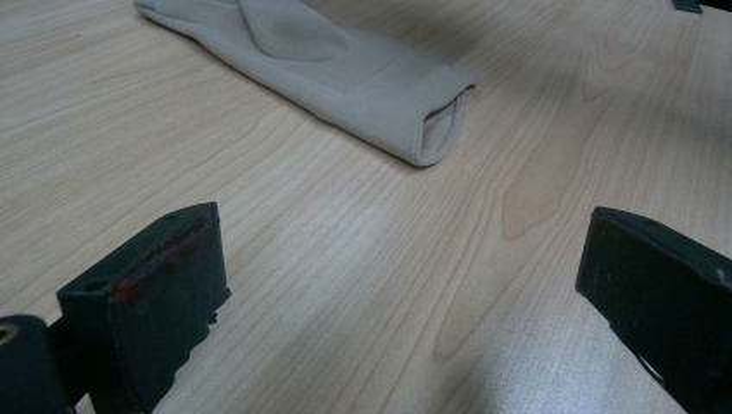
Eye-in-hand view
- point (504, 104) camera depth: 21.6 centimeters
- point (95, 333)/point (622, 397) farther from lens: point (622, 397)
- estimated depth of point (54, 382): 4.9 centimeters
